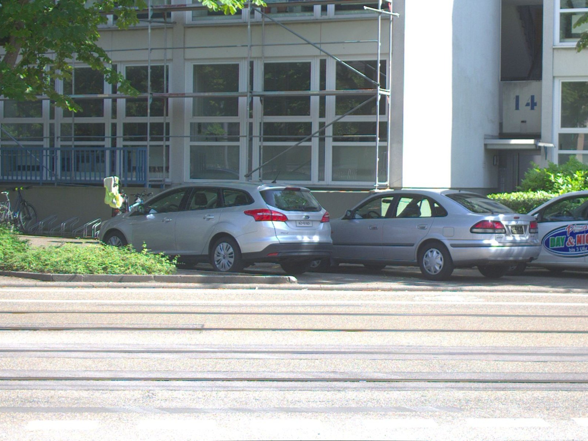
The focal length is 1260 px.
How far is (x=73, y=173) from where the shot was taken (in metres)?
31.6

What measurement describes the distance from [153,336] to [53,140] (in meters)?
22.8

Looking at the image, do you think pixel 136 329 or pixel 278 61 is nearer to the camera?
pixel 136 329

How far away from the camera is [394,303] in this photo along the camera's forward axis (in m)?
15.7

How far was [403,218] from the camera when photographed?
20246mm

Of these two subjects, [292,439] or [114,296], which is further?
[114,296]

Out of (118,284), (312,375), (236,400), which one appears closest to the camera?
(236,400)

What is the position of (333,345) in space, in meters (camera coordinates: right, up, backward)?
(0.36, -1.15, -11.68)

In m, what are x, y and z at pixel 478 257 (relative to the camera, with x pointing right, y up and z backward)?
(2.80, -0.55, -19.08)

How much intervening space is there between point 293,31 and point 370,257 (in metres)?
9.45

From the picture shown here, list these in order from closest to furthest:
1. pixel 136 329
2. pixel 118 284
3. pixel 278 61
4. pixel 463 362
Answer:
pixel 463 362 < pixel 136 329 < pixel 118 284 < pixel 278 61

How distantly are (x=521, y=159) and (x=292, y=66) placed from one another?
7286 millimetres

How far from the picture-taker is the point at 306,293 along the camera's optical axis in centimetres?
1722

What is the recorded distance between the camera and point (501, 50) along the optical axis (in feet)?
110

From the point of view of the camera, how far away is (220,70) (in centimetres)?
3099

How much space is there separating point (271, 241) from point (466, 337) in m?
7.06

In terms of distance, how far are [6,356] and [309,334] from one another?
10.3 ft

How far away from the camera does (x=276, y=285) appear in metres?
18.1

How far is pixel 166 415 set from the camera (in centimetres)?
851

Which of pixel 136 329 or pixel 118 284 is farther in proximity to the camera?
pixel 118 284

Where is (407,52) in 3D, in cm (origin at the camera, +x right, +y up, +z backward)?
(249, 365, -2756)

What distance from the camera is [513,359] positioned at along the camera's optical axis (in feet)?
36.1

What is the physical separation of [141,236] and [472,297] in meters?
6.37
